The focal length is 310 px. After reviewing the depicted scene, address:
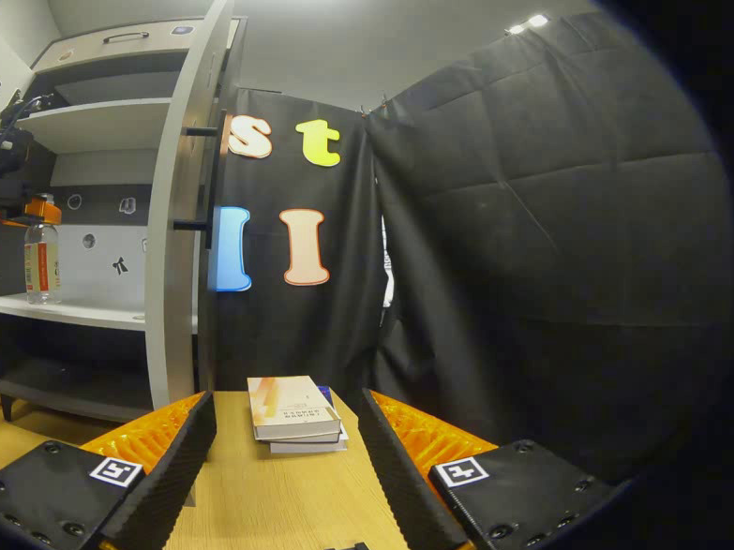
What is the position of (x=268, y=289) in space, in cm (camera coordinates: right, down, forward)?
(-30.9, 5.2, 90.5)

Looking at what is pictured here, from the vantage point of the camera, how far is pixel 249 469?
42.5 centimetres

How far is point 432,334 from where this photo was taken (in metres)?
0.913

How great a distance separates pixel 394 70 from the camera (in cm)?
116.7

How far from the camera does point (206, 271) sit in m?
0.392

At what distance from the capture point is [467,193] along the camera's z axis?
32.01 inches

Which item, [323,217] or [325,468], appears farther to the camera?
[323,217]

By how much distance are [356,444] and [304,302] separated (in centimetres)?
55.4

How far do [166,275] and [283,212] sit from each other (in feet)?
2.681

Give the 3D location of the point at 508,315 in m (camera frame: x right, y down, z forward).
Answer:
(0.378, 0.116, 0.721)

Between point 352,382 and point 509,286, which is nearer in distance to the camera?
point 509,286

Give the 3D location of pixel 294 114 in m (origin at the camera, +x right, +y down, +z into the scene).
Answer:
(-0.254, -0.750, 1.042)

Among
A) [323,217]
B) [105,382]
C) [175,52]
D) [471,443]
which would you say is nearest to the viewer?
[471,443]

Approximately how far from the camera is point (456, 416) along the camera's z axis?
2.580ft

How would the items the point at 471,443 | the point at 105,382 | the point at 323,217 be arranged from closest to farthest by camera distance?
the point at 471,443 → the point at 105,382 → the point at 323,217

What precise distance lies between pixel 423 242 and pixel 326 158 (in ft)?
1.733

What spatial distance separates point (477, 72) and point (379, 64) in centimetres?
65.2

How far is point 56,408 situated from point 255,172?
0.969 m

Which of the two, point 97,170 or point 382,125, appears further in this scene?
point 382,125

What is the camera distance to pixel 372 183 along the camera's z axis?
1.161m

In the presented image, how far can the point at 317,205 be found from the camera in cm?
103.4

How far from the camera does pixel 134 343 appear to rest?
612 mm

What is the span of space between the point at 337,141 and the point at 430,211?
1.791 ft
